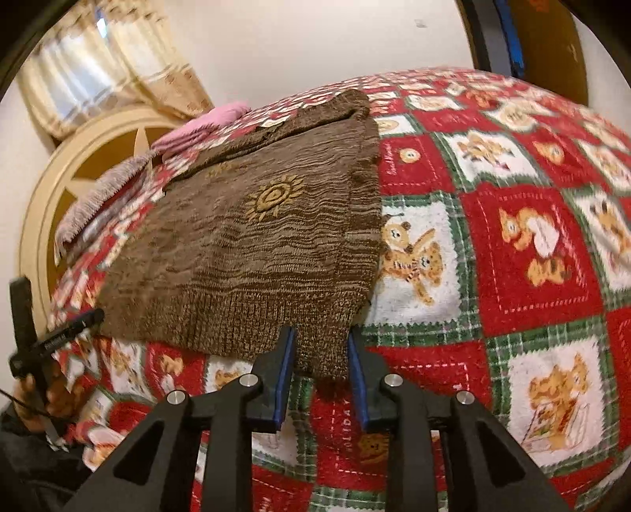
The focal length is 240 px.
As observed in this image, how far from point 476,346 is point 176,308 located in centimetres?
19.3

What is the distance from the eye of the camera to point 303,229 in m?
0.160

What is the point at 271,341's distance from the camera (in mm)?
124

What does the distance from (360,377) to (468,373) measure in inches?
1.98

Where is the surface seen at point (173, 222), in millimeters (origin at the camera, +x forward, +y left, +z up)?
(250, 176, 58)

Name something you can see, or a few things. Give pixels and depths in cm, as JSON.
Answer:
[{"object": "brown knitted sweater", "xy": [256, 244], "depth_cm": 16.8}]

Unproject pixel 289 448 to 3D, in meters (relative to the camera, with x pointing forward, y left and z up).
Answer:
(0.093, 0.014, -0.086)

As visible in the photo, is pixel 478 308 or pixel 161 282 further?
pixel 161 282

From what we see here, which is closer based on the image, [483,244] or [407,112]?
[483,244]

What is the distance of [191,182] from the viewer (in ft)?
1.114

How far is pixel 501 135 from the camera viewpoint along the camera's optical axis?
0.520 feet

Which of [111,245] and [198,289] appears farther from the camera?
[111,245]

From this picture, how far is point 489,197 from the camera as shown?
124 mm

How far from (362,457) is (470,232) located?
0.128 meters

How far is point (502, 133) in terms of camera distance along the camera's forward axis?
160mm

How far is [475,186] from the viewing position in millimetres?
133

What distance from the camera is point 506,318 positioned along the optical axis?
86 millimetres

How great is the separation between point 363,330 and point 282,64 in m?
2.270
